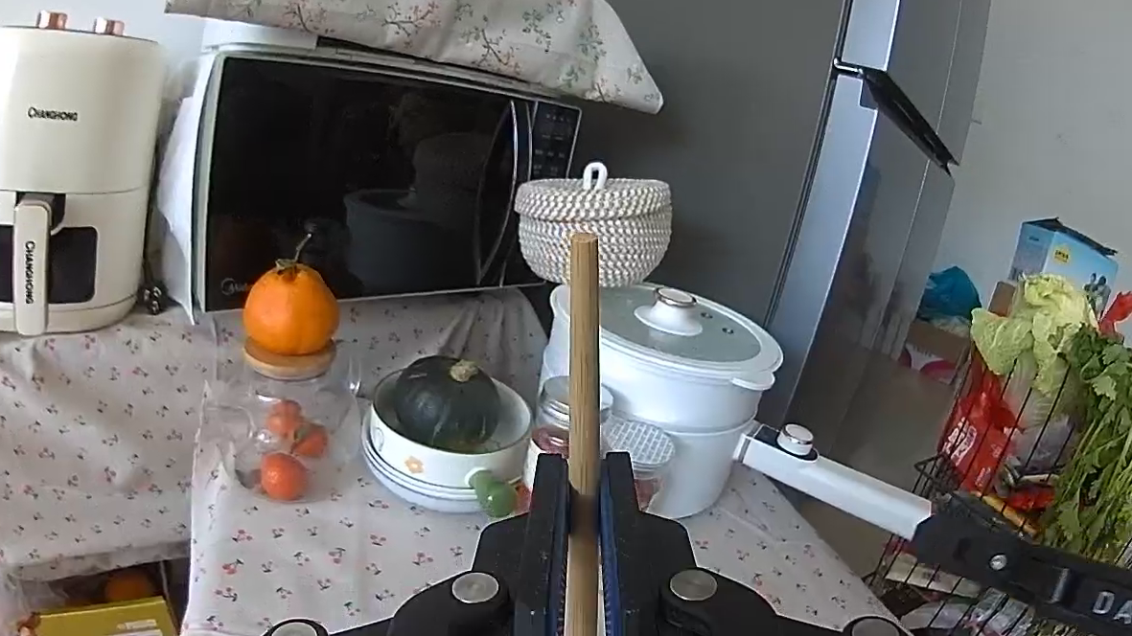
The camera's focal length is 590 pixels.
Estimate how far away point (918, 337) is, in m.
2.474
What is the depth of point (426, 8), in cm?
49.9
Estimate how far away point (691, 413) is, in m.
0.501
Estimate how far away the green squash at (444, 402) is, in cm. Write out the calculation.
True size ~ 10.0 cm
Edges: (393, 392), (500, 413)
Size in the image = sqrt((500 - 393)**2 + (413 - 392)**2) = 109 px
Distance = focal length * true size / size in the image = 590 * 10.0 / 109 = 54.1 cm
